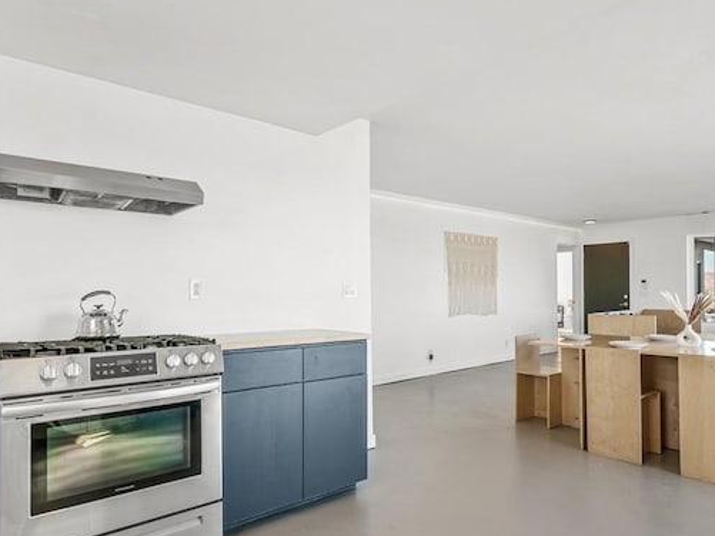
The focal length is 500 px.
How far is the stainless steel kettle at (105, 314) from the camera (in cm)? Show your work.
Edge pixels: (79, 311), (127, 311)
Actual size ≈ 22.9 cm
Apparent size = 127 - 79 = 48 px
Distance from the camera = focal length · actual size / apparent size = 500 · 22.9 / 48 = 238.5 cm
